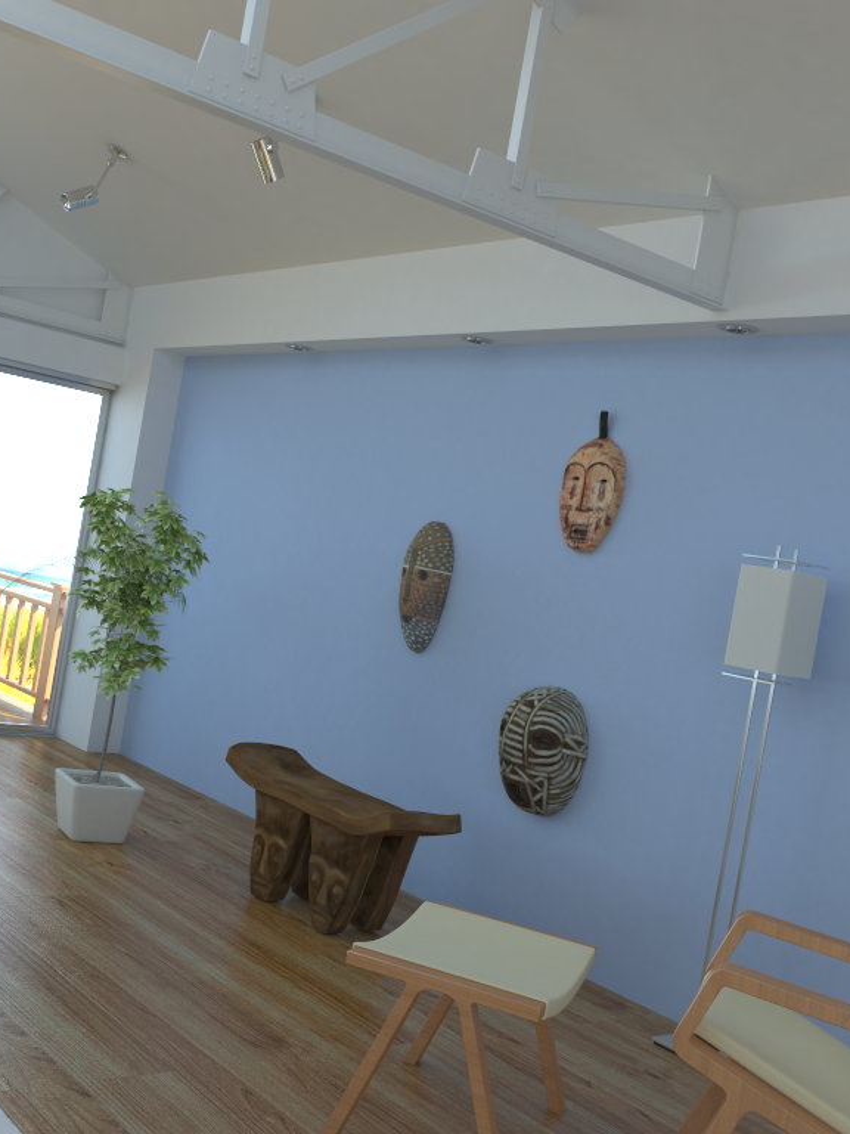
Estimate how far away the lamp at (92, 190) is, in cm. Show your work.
Edge pixels: (124, 150), (66, 211)
Real size ≈ 37.3 cm
Size in pixels = √((124 - 66)² + (211 - 150)²) = 84 px
Focal length ≈ 1310 px
Depth = focal length × real size / size in pixels = 1310 × 37.3 / 84 = 581.7 cm
